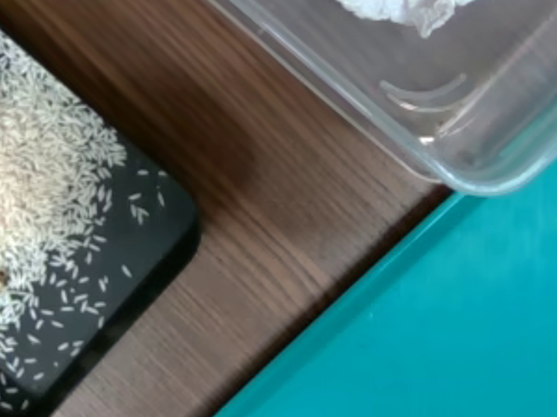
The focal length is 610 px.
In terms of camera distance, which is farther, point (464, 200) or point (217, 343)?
point (217, 343)

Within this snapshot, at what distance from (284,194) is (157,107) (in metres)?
0.077

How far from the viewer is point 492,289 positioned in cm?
30.7

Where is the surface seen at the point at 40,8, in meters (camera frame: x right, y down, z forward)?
(-0.118, -0.099, 0.297)

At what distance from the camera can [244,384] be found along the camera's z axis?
0.322 meters

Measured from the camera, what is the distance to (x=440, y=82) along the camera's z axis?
28.9cm

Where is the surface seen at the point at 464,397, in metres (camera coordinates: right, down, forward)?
(0.098, 0.099, 0.316)

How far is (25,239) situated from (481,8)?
0.818 feet

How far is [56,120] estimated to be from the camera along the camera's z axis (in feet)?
0.984

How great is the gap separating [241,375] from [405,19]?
0.639 ft

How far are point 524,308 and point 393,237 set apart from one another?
0.075m

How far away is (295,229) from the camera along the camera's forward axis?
0.309 metres

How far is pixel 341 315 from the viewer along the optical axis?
30.9 cm

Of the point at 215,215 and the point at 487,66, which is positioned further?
the point at 215,215

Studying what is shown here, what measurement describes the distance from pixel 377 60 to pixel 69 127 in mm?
153

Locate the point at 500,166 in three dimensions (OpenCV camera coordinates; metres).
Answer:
(0.070, -0.013, 0.196)

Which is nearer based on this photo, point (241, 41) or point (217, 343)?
point (241, 41)

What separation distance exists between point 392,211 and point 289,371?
0.099m

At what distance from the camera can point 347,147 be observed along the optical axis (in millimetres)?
302

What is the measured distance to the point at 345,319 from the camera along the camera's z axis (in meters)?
0.311

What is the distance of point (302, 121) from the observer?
301 millimetres
